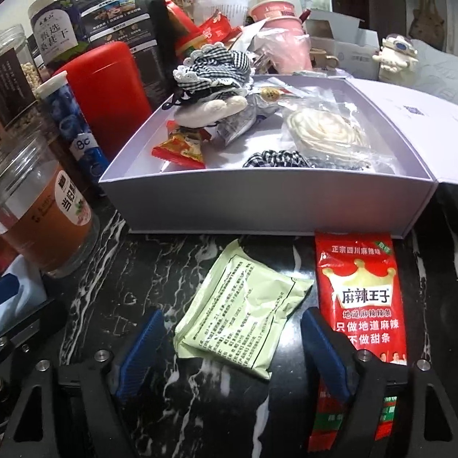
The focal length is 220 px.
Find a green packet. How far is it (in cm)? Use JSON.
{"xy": [238, 312], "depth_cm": 11.9}
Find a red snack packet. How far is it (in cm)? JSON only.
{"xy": [359, 293], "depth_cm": 11.4}
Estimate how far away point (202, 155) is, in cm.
21.7
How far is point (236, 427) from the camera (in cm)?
9.1
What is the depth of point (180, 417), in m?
0.097
